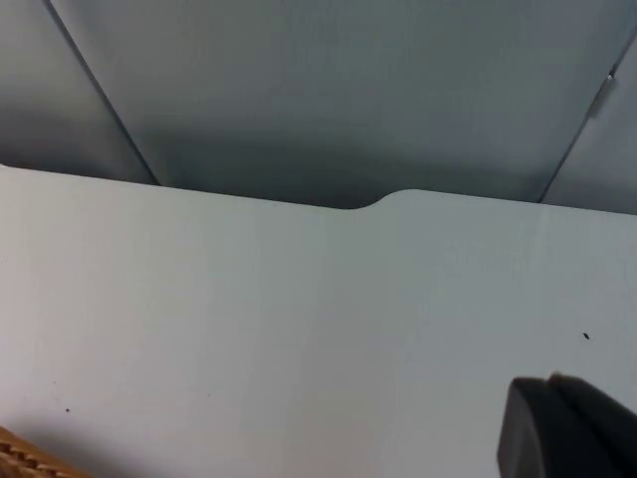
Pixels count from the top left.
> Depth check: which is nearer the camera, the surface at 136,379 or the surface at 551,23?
the surface at 551,23
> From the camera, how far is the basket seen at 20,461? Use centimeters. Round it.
43cm
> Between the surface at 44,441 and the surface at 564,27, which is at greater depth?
the surface at 44,441
